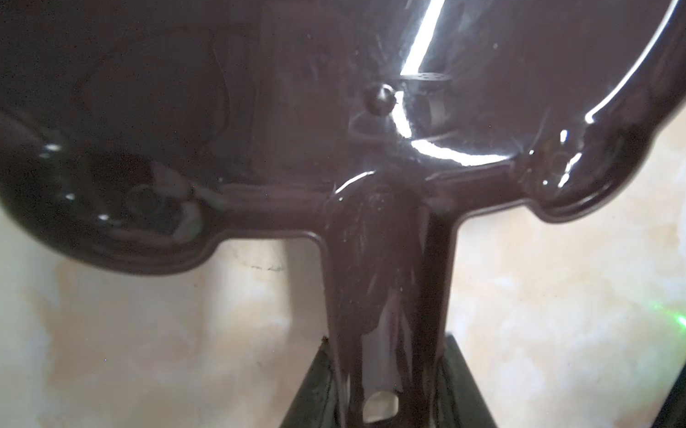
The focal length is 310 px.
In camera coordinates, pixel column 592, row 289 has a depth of 10.3 centimeters.
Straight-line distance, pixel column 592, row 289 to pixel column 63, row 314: 17.4 centimeters.
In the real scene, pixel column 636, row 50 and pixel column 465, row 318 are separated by 9.3 centimeters, point to point.
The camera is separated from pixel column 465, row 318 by 10.7 centimeters.
